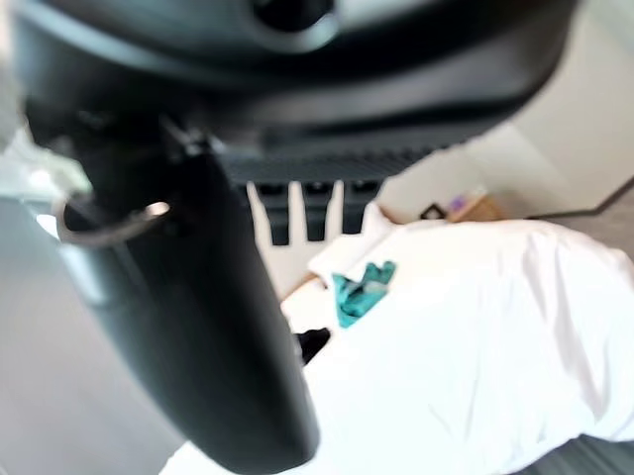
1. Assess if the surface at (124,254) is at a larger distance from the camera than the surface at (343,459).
No.
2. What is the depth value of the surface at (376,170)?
Around 85 millimetres.
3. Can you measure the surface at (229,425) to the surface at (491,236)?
Around 716 millimetres.
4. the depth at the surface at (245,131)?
Around 60 millimetres.
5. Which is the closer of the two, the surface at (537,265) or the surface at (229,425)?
The surface at (229,425).
